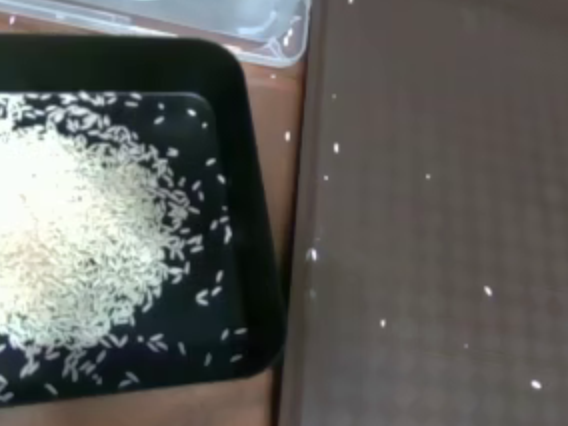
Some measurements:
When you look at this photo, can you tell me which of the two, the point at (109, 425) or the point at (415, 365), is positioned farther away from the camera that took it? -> point at (415, 365)
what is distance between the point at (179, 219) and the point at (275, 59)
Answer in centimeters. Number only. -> 12.6
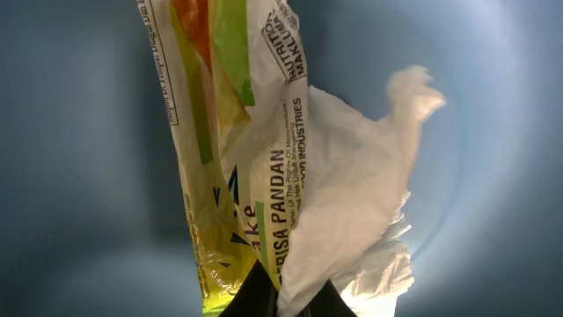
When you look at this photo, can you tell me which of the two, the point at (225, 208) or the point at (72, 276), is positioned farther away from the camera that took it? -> point at (72, 276)
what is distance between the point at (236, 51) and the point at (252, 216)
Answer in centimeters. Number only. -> 4.2
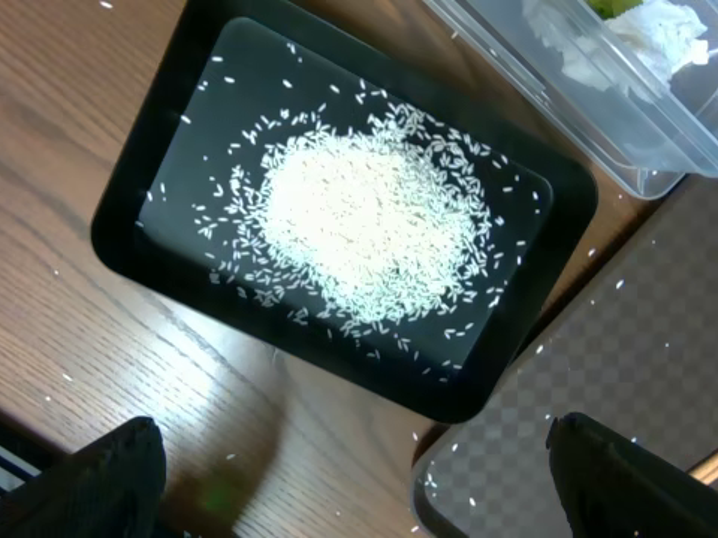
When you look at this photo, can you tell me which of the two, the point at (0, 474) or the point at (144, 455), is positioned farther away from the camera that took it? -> point at (0, 474)
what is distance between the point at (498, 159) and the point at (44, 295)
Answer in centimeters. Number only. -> 32.7
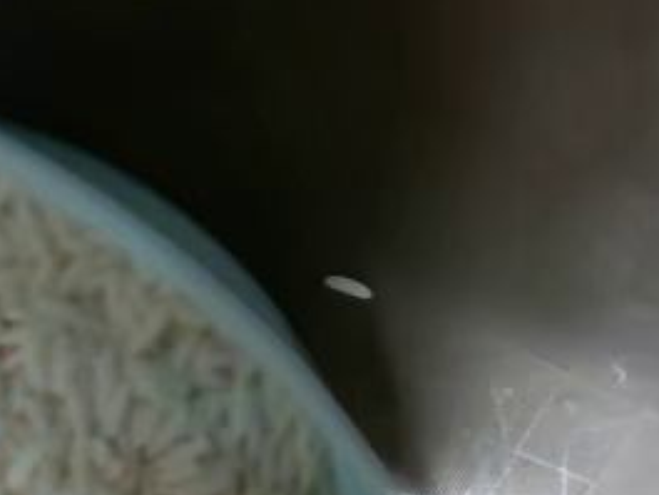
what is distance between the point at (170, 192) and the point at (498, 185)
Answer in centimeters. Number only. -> 3.8
